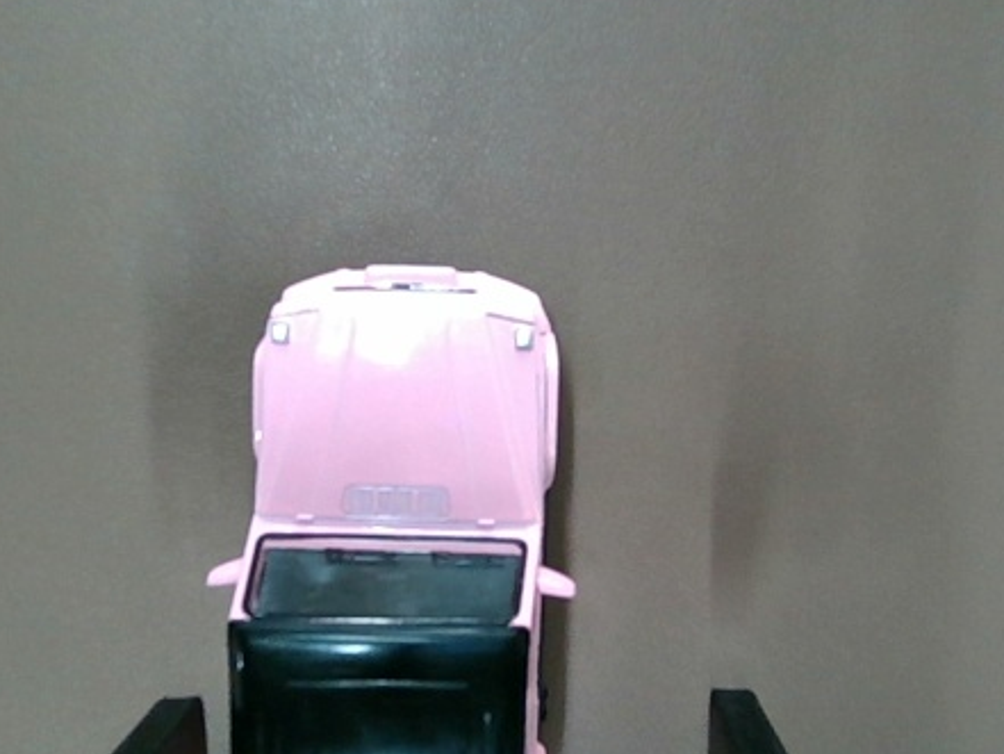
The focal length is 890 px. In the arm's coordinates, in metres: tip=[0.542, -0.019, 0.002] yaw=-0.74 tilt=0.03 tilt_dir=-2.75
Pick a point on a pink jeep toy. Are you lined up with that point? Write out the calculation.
Pink jeep toy: pixel (390, 577)
Where the gripper would land: (461, 715)
Offset right in the image ~ -0.008 m
Offset up in the image ~ 0.036 m
Image right, in the arm's axes = (cos(yaw), sin(yaw)) = (cos(-0.74), sin(-0.74)) = (0.738, -0.674)
Image up, in the arm's axes = (-sin(yaw), cos(yaw)) = (0.674, 0.738)
Move = offset right * image right + offset up * image up = -0.008 * (0.738, -0.674) + 0.036 * (0.674, 0.738) = (0.018, 0.032) m
New position = tip + move = (0.542, -0.019) + (0.018, 0.032) = (0.560, 0.013) m
Distance to move = sqrt(0.018**2 + 0.032**2) = 0.037 m
Lined up (within 0.02 m)? 0.037 >= 0.02, so no
